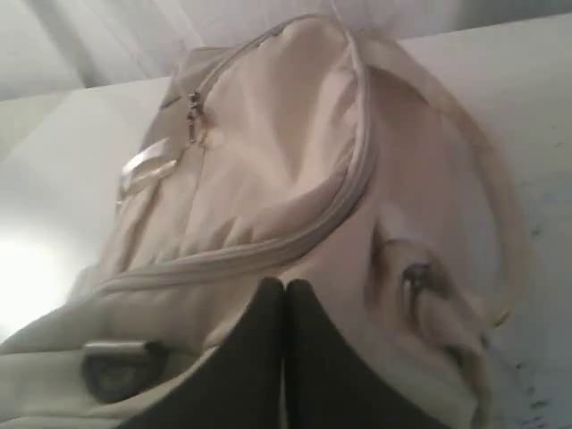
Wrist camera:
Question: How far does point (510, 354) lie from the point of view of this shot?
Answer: roughly 11.8 inches

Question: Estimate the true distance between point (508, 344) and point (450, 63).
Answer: roughly 14.2 inches

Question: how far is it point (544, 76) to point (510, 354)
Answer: roughly 11.9 inches

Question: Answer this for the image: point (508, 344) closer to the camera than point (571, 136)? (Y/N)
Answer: Y

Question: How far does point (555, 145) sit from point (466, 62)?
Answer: roughly 6.9 inches

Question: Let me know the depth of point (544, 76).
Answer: roughly 18.1 inches

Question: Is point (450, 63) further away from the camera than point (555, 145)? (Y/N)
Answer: Y

